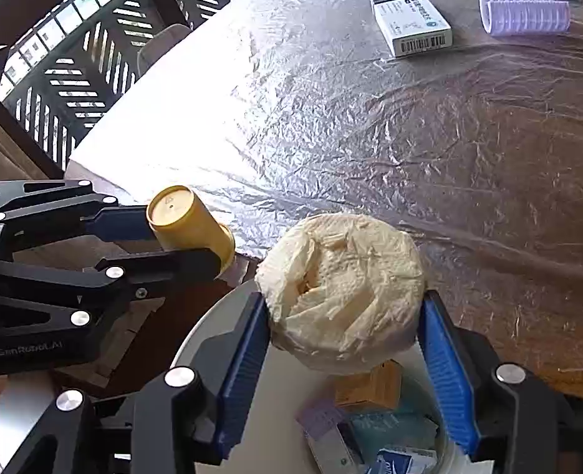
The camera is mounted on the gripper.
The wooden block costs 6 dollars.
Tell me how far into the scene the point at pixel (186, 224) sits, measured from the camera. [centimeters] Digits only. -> 16.1
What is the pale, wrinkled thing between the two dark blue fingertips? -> It looks like a crumpled beige wad, perhaps of paper or cloth.
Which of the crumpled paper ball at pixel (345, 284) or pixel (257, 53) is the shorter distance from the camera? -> crumpled paper ball at pixel (345, 284)
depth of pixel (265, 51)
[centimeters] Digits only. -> 34.4
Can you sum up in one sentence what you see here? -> A crumpled beige wad is held between two gripper fingers above a pale round container with several small items in it, beside a shiny brown tabletop.
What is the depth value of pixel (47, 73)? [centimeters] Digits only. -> 99.8
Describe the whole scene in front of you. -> A shiny brown surface fills much of the view, with a small white and grey box and a purple cylindrical object near its far edge. In front, a crumpled beige wad is held over a pale round container holding a wooden block and some other small items. Black gripper parts on the left are next to an orange-yellow object, and a dark slatted item is visible in the far left corner.
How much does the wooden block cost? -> 6 dollars
